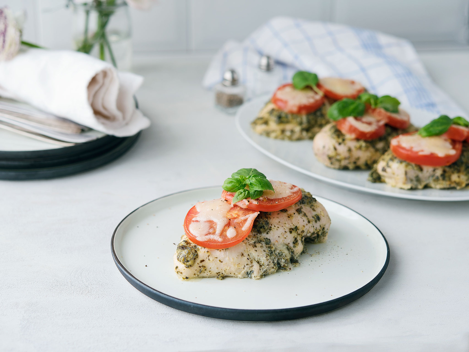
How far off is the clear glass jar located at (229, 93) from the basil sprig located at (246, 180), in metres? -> 0.47 m
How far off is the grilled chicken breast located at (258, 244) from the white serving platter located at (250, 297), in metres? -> 0.05 m
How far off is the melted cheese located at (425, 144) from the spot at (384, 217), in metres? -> 0.09 m
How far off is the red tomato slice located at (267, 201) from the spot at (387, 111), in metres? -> 0.31 m
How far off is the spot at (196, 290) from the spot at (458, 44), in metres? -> 1.12 m
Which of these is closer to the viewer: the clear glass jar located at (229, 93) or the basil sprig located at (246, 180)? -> The basil sprig
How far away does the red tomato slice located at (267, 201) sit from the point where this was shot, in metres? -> 0.67 m
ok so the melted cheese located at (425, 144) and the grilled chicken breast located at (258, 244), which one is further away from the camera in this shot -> The melted cheese
